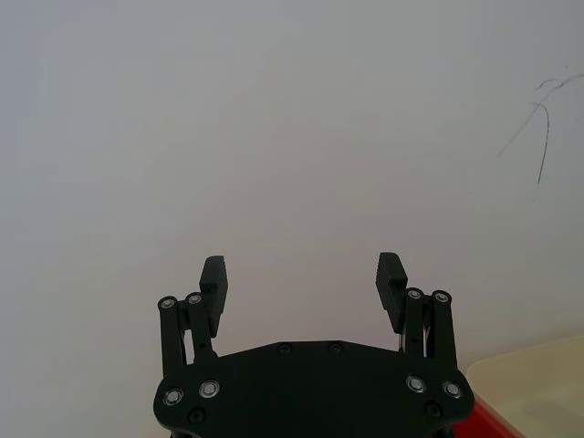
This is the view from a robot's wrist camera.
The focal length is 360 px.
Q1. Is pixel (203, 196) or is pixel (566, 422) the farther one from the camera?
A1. pixel (566, 422)

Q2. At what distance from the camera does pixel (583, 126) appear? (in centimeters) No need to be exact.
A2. approximately 47 centimeters

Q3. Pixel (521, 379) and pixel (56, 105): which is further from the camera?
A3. pixel (521, 379)

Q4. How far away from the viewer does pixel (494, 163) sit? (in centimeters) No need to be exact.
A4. approximately 45 centimeters

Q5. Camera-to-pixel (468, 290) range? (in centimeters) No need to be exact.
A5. approximately 49 centimeters

